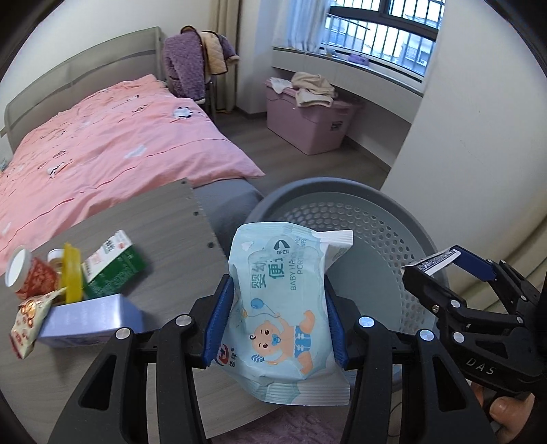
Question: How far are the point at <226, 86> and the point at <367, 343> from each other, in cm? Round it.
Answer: 230

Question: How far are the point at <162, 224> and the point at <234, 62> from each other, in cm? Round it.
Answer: 151

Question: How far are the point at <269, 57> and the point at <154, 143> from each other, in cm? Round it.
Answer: 163

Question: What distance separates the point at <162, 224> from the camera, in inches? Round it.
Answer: 9

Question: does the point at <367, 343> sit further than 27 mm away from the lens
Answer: Yes.

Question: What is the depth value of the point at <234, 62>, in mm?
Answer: 1123

